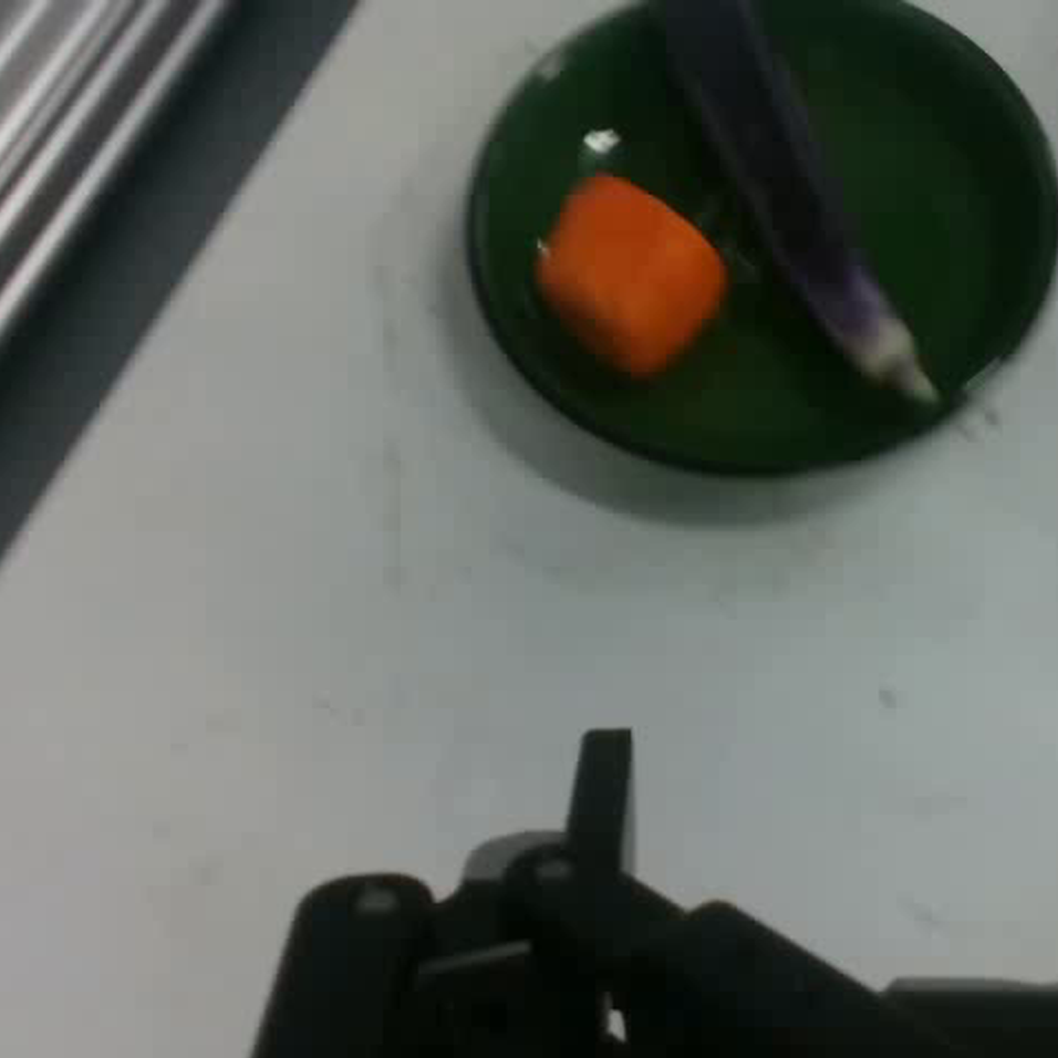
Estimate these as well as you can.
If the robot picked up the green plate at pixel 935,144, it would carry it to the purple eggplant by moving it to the left in the frame.
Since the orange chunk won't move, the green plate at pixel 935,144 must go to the left in the image to meet it.
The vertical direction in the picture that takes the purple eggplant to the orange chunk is down.
